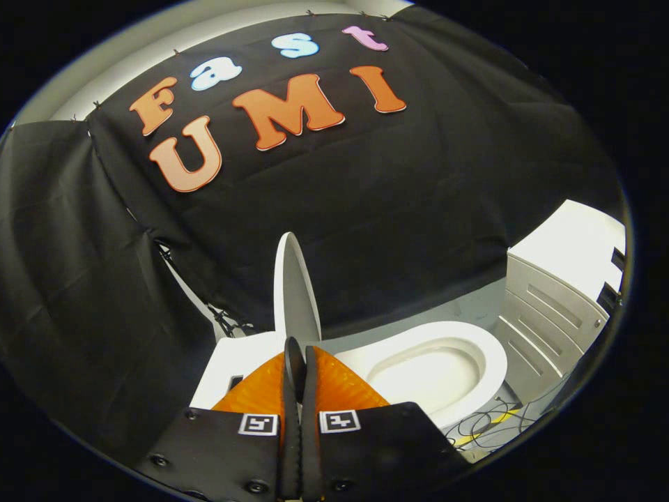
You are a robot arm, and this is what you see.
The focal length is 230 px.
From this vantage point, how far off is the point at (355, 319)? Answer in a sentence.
The camera is separated from the point at (355, 319) by 50.5 inches.
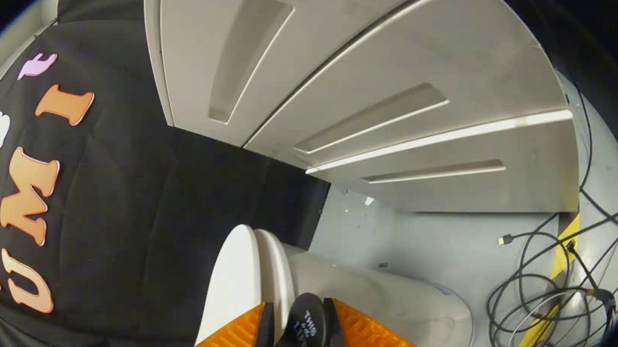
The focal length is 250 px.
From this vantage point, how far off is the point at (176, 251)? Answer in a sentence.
The camera is separated from the point at (176, 251) by 34.0 inches.
